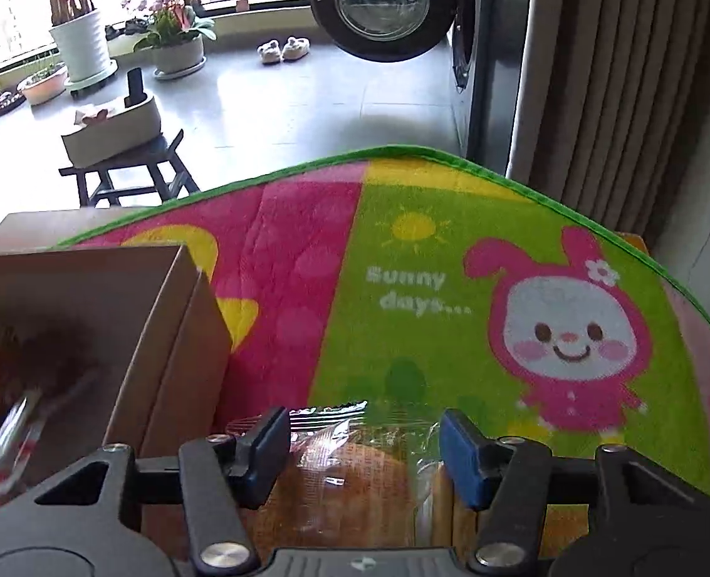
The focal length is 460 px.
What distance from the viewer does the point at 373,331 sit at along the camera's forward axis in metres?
0.22

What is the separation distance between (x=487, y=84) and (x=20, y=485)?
3.681 ft

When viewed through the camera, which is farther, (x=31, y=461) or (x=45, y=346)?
(x=45, y=346)

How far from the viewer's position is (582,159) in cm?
68.0

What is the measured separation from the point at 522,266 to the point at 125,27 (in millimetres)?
2796

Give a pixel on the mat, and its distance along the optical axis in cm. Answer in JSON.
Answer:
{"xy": [420, 261], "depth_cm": 25.1}

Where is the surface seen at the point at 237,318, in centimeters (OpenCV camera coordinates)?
(-6.0, 1.5, 23.6)

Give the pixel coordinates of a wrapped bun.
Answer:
[351,487]

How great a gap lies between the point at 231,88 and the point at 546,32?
157.3 cm

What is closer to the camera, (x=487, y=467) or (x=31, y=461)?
(x=487, y=467)

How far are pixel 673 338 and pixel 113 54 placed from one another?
287.1 cm

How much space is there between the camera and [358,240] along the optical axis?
0.27 m

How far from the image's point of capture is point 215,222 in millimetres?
293

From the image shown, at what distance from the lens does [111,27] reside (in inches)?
83.62

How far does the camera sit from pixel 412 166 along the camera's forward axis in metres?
0.32

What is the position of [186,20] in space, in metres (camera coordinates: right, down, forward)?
(-0.823, -1.311, 1.907)

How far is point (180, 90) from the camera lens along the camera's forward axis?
6.113 feet

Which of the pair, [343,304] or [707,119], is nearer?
[343,304]

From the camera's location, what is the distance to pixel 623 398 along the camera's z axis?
18.5cm
